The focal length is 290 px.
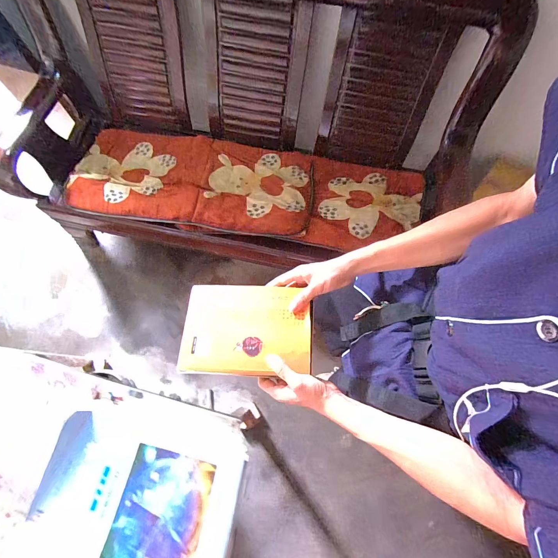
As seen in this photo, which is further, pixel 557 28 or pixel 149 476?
pixel 557 28

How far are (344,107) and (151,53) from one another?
0.751 m

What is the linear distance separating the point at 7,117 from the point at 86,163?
757 millimetres

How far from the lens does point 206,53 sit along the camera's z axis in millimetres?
1113

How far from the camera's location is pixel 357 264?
465 mm

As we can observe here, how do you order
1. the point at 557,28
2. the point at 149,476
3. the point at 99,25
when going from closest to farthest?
the point at 149,476 → the point at 557,28 → the point at 99,25

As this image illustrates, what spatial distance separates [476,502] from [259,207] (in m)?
0.994

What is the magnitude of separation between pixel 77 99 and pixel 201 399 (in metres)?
1.384

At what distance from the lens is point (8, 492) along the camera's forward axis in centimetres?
49.7

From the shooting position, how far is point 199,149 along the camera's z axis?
3.846 ft

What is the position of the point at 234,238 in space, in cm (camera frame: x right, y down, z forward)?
(-17.4, -16.2, 113.7)

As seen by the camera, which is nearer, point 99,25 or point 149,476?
point 149,476

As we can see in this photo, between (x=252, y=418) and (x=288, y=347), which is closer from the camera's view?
(x=288, y=347)

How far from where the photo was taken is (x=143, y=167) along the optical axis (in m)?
1.187

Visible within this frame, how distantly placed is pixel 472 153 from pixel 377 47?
558 mm

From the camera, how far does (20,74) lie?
1163 millimetres

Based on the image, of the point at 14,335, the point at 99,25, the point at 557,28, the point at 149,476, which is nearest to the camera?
the point at 149,476

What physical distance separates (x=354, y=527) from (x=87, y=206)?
64.25 inches

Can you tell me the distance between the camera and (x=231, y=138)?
1273 mm

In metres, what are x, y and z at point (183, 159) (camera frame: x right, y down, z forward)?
(-0.389, -0.490, 1.181)

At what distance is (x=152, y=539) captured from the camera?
1.321 ft

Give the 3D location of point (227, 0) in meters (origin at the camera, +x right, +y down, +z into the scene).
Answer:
(-0.162, -0.871, 0.911)

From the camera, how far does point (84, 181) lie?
1.118 meters
